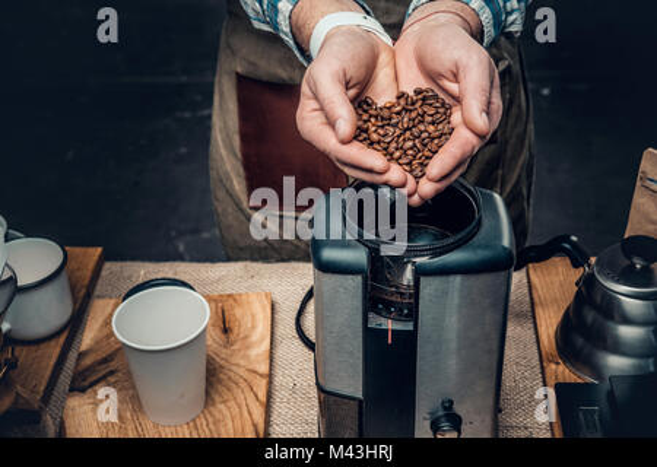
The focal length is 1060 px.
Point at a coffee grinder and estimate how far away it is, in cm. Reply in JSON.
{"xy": [410, 315], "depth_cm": 93.3}
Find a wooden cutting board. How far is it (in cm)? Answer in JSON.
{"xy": [222, 375], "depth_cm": 108.4}
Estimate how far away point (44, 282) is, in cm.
107.4
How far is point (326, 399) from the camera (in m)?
0.992
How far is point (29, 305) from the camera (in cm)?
107.7
